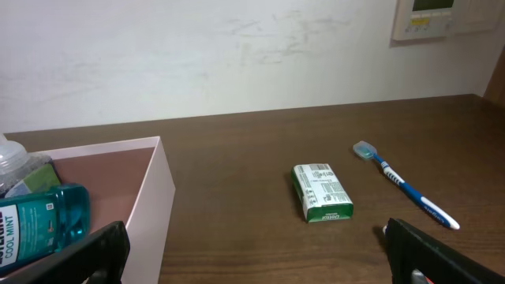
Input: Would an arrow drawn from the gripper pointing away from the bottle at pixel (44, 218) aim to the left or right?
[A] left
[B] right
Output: [B]
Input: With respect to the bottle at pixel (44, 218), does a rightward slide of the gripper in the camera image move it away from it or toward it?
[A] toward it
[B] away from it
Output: [B]
